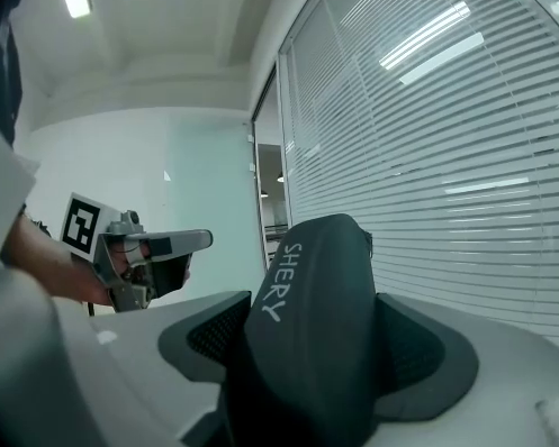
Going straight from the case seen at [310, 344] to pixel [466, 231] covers thirty-nine centimetres.
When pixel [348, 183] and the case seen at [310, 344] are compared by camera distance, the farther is pixel [348, 183].
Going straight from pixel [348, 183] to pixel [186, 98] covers two hundred five centimetres.
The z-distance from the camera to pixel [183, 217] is one hundred sixty-two centimetres.
